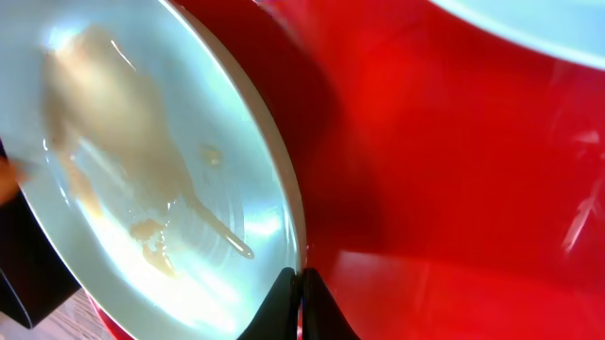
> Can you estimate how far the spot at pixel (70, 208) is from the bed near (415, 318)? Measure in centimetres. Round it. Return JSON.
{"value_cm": null}
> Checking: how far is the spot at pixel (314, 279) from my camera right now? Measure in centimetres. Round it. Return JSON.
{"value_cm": 8}
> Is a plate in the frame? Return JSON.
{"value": true}
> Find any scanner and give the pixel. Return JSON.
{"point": null}
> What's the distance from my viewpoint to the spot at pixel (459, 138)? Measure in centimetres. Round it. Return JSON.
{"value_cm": 8}
